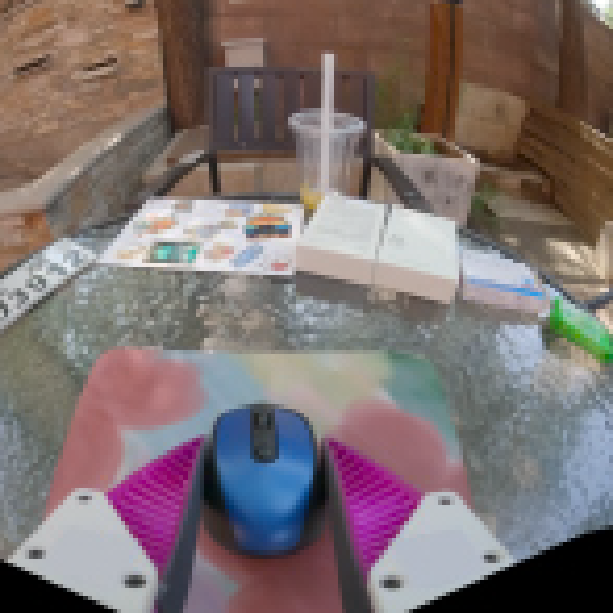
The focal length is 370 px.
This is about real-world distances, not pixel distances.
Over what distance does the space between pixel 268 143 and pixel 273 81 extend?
0.621ft

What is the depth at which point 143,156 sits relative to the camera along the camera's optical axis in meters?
2.084

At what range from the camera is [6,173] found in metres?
2.512

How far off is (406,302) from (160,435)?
0.226 meters

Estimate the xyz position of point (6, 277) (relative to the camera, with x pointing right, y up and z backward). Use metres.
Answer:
(-0.339, 0.034, -0.310)

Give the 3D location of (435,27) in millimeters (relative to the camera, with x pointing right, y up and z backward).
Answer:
(760, 1494, -1425)

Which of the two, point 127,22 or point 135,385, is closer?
point 135,385

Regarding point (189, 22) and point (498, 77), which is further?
point (498, 77)

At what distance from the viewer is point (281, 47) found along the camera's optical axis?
2.429 meters

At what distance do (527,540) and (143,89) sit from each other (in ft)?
10.570

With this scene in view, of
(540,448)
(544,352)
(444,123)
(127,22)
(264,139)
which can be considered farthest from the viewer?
(127,22)

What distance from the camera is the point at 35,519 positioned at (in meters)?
0.145

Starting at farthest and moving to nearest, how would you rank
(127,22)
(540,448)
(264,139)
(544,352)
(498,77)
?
1. (498,77)
2. (127,22)
3. (264,139)
4. (544,352)
5. (540,448)

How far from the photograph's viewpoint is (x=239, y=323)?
28.5 centimetres

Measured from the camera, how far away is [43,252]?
348mm

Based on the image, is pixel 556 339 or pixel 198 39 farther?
pixel 198 39

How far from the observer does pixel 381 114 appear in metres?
2.867

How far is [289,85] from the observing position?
885mm

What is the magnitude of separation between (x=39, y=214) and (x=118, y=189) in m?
0.695

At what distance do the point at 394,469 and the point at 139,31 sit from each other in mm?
3157

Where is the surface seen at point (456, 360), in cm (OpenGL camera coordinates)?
(11.9, -4.2, -26.7)

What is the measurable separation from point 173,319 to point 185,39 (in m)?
2.761

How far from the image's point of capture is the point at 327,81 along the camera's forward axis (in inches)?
13.97
